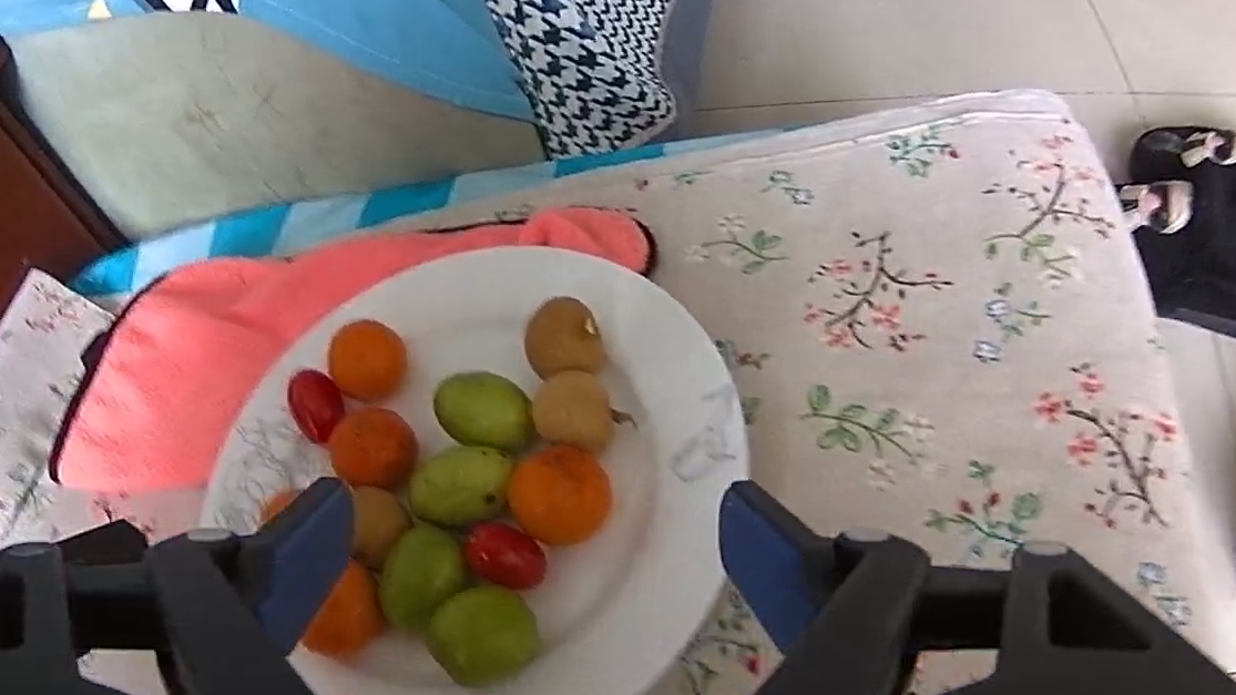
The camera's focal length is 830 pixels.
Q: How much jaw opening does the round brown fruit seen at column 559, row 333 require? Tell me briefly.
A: Best guess: 2.6 cm.
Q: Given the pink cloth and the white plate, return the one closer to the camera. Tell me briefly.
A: The white plate is in front.
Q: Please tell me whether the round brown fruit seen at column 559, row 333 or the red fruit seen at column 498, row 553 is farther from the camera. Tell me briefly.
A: The round brown fruit is deeper.
